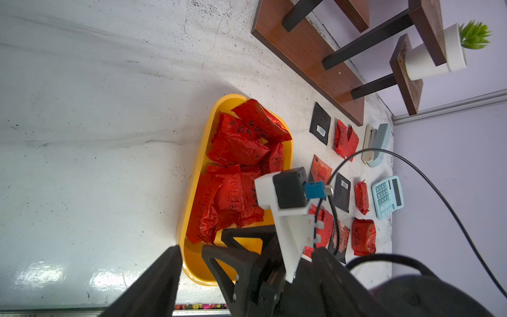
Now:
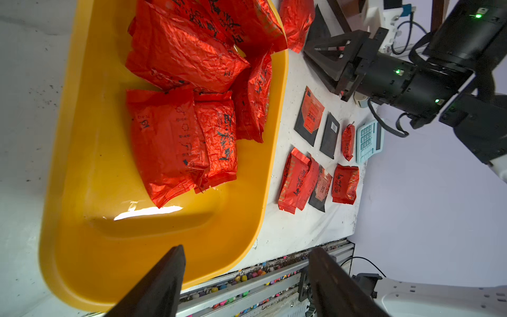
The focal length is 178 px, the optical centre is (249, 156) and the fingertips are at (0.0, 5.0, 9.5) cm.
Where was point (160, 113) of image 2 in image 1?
[223, 178]
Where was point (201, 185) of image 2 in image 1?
[239, 223]
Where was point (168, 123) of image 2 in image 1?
[226, 184]
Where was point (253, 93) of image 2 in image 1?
[272, 165]
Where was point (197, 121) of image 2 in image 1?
[241, 183]
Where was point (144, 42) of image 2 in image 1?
[217, 146]
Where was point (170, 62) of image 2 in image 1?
[228, 153]
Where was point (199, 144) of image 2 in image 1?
[241, 196]
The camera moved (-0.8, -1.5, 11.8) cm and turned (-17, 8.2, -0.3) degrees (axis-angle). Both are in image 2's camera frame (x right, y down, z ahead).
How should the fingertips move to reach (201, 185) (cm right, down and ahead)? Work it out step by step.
Match in image 1: (239, 223)
Lens distortion: small, but non-square pixels can throw off triangulation
Depth by eye ~ 17.4 cm
Right of the camera ~ -4.6 cm
Down from the camera ~ 2.7 cm
Offset = (right, down, depth) - fingertips = (-4.6, 2.7, 17.4) - (0.0, 5.0, 9.5) = (-4.6, -2.3, 7.9) cm
Between the fingers? no
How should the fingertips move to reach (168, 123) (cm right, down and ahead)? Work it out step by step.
Match in image 1: (226, 184)
Lens distortion: small
Corrected for the turn = (226, 184) rotated by (17, -8.2, 0.3) degrees = (199, 131)
Parallax in x = 199 - 168 = 31 px
Pixels from centre = 199 - 249 = -50 px
Depth = (focal length * move right - pixels from centre * move ahead) / parallax = (178 * (-0.8) - (-50) * 11.8) / 31 = (-142.4 - (-590)) / 31 = 447.6 / 31 = 14.4 cm
Right of the camera ~ -6.5 cm
Down from the camera ~ -2.5 cm
Offset = (right, down, depth) - fingertips = (-6.5, -2.5, 14.4) - (0.0, 5.0, 9.5) = (-6.5, -7.5, 4.9) cm
Between the fingers? no
